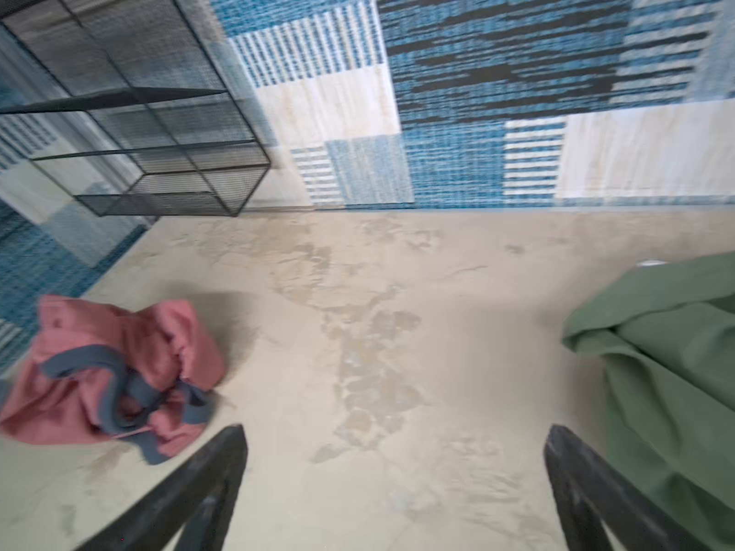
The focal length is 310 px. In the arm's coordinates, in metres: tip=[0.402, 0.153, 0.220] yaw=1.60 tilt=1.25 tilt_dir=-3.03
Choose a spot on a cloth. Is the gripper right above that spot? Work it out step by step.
Cloth: pixel (714, 335)
Going straight down, the gripper lands at: (454, 537)
Gap right in the image: about 0.156 m
Gap up in the image: about 0.058 m
Image right, in the arm's axes = (cos(yaw), sin(yaw)) = (cos(1.60), sin(1.60)) = (-0.029, 1.000)
Image up, in the arm's axes = (-sin(yaw), cos(yaw)) = (-1.000, -0.029)
Move = gap right * image right + gap up * image up = 0.156 * (-0.029, 1.000) + 0.058 * (-1.000, -0.029) = (-0.063, 0.154) m
Goal = tip + move = (0.402, 0.153) + (-0.063, 0.154) = (0.339, 0.307) m
Length of the move = sqrt((-0.063)^2 + 0.154^2) = 0.166 m
Lined up (within 0.02 m)? 0.166 >= 0.02, so no
